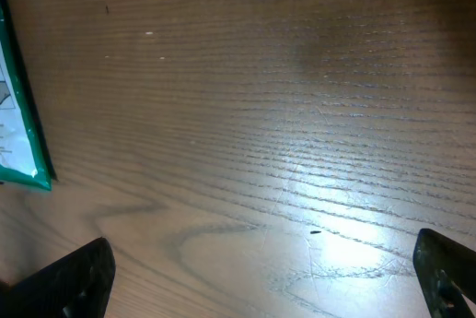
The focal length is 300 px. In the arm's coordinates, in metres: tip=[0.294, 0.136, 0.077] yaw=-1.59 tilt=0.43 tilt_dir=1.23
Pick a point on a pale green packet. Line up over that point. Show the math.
Pale green packet: pixel (5, 147)
Spot straight below the gripper: (319, 169)
Offset right in the image ~ -0.291 m
Offset up in the image ~ -0.019 m, ignoring height (the point only appears above the landing spot because of the viewpoint)
Image right, in the arm's axes = (cos(yaw), sin(yaw)) = (cos(-1.59), sin(-1.59)) = (-0.019, -1.000)
Image up, in the arm's axes = (-sin(yaw), cos(yaw)) = (1.000, -0.019)
Move = offset right * image right + offset up * image up = -0.291 * (-0.019, -1.000) + (-0.019) * (1.000, -0.019) = (-0.013, 0.291) m
Target = tip + move = (0.294, 0.136) + (-0.013, 0.291) = (0.281, 0.427) m
Distance to move = sqrt((-0.013)**2 + 0.291**2) = 0.291 m
Lined up to begin with (within 0.02 m)? 0.291 >= 0.02, so no
